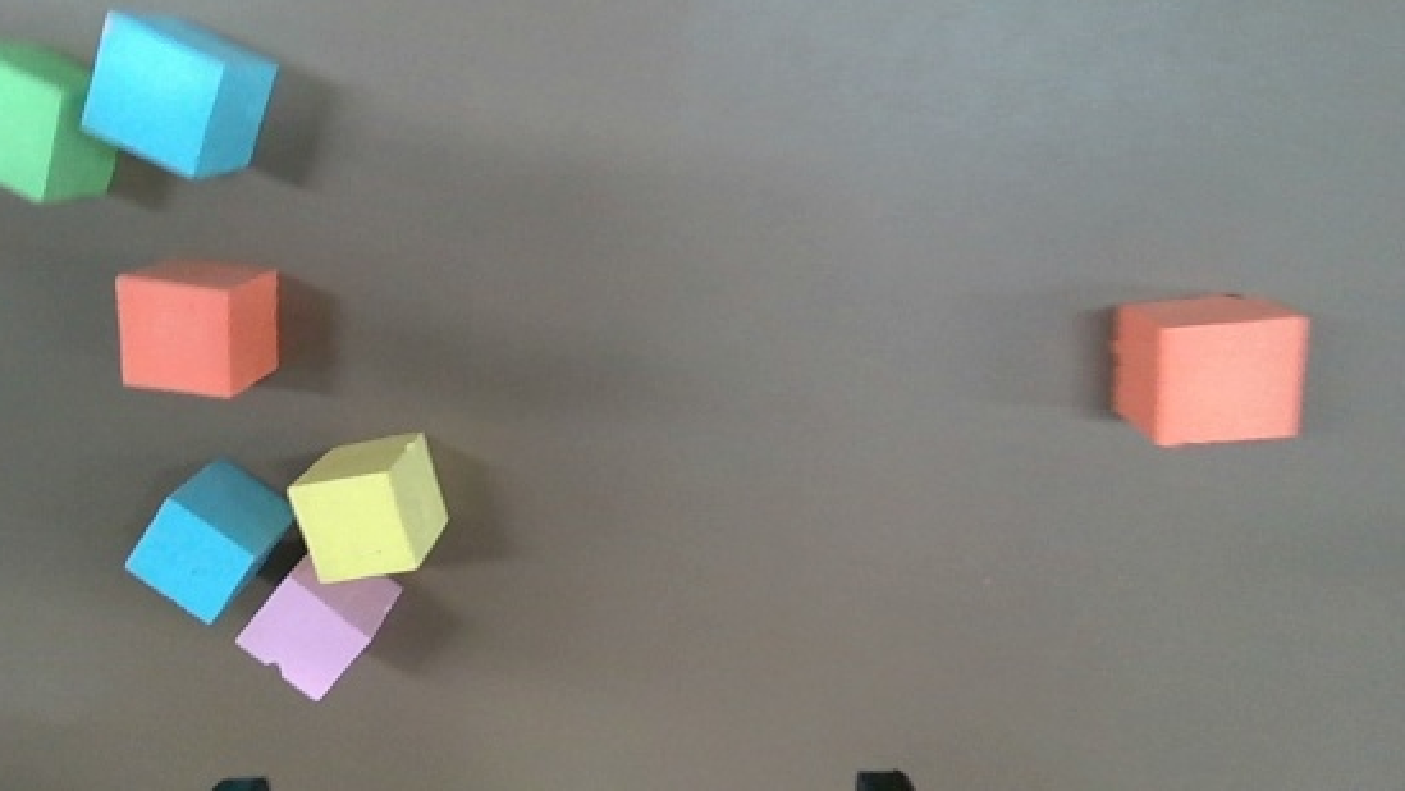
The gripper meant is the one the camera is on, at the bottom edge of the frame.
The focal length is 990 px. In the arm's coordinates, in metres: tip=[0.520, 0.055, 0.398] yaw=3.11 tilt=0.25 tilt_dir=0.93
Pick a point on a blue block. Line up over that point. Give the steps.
Blue block: at (180, 95)
Where the gripper would land: (708, 309)
Offset right in the image ~ -0.253 m
Offset up in the image ~ 0.114 m
Image right, in the arm's axes = (cos(yaw), sin(yaw)) = (cos(3.11), sin(3.11)) = (-1.000, 0.032)
Image up, in the arm's axes = (-sin(yaw), cos(yaw)) = (-0.032, -1.000)
Move = offset right * image right + offset up * image up = -0.253 * (-1.000, 0.032) + 0.114 * (-0.032, -1.000) = (0.249, -0.122) m
New position = tip + move = (0.520, 0.055) + (0.249, -0.122) = (0.769, -0.067) m
Distance to move = sqrt(0.249**2 + (-0.122)**2) = 0.277 m
Lined up to begin with (within 0.02 m)? 0.277 >= 0.02, so no
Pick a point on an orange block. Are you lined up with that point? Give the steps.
Orange block: at (198, 318)
Where the gripper would land: (708, 309)
Offset right in the image ~ -0.260 m
Offset up in the image ~ 0.005 m
Image right, in the arm's axes = (cos(yaw), sin(yaw)) = (cos(3.11), sin(3.11)) = (-1.000, 0.032)
Image up, in the arm's axes = (-sin(yaw), cos(yaw)) = (-0.032, -1.000)
Move = offset right * image right + offset up * image up = -0.260 * (-1.000, 0.032) + 0.005 * (-0.032, -1.000) = (0.260, -0.013) m
New position = tip + move = (0.520, 0.055) + (0.260, -0.013) = (0.780, 0.042) m
Distance to move = sqrt(0.260**2 + (-0.013)**2) = 0.260 m
Lined up (within 0.02 m)? 0.260 >= 0.02, so no
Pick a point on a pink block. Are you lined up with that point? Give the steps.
Pink block: at (310, 628)
Where the gripper would land: (708, 309)
Offset right in the image ~ -0.219 m
Offset up in the image ~ -0.173 m
Image right, in the arm's axes = (cos(yaw), sin(yaw)) = (cos(3.11), sin(3.11)) = (-1.000, 0.032)
Image up, in the arm's axes = (-sin(yaw), cos(yaw)) = (-0.032, -1.000)
Move = offset right * image right + offset up * image up = -0.219 * (-1.000, 0.032) + (-0.173) * (-0.032, -1.000) = (0.225, 0.166) m
New position = tip + move = (0.520, 0.055) + (0.225, 0.166) = (0.745, 0.221) m
Distance to move = sqrt(0.225**2 + 0.166**2) = 0.280 m
Lined up (within 0.02 m)? 0.280 >= 0.02, so no
